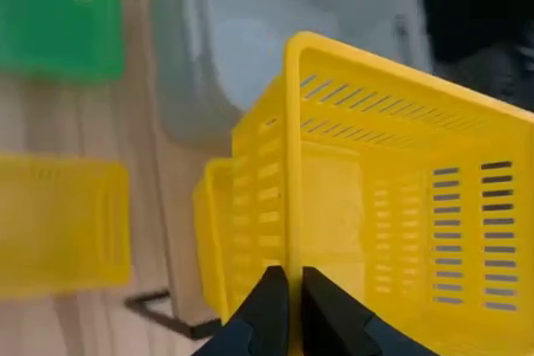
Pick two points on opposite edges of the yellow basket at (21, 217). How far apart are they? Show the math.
Actual size ≈ 11.7 cm
Edge pixels: (22, 156), (22, 296)
Apparent size = 296 - 156 = 140 px
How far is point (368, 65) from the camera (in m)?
0.13
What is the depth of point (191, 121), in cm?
26.7
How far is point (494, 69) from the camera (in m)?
2.39
